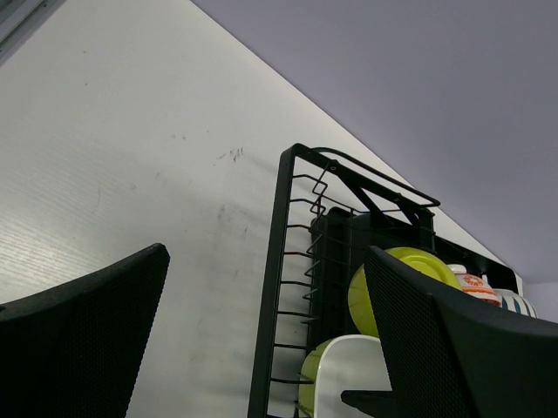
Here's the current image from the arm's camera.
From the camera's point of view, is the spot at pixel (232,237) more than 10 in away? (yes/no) yes
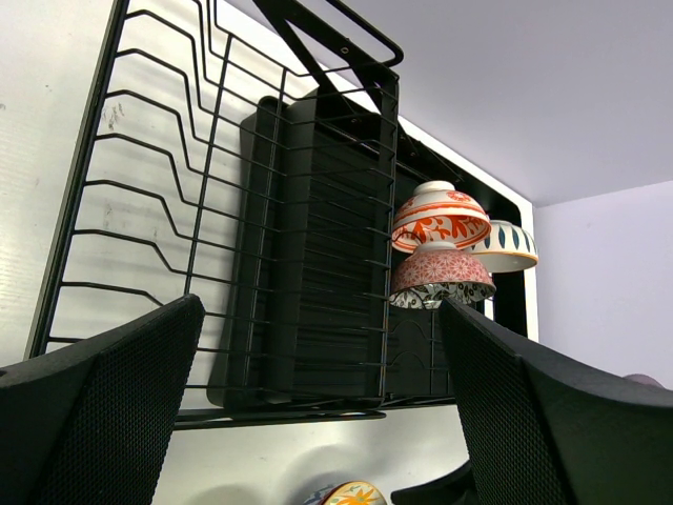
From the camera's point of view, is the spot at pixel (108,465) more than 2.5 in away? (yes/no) yes
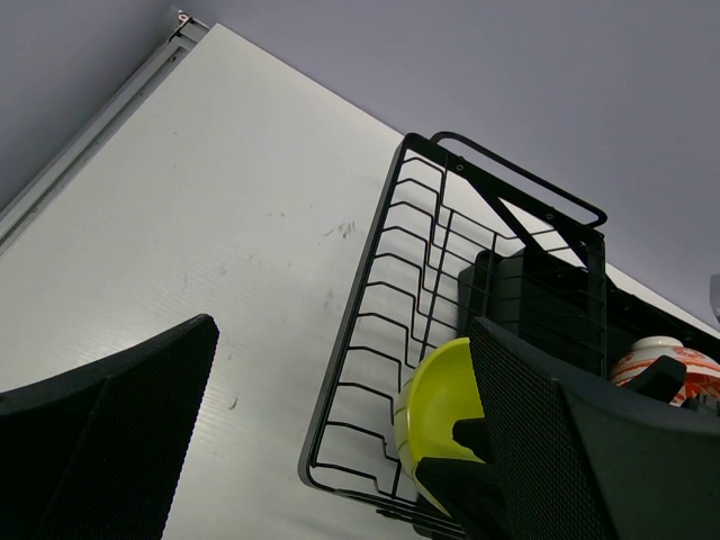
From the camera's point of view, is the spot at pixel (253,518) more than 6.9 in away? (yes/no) yes
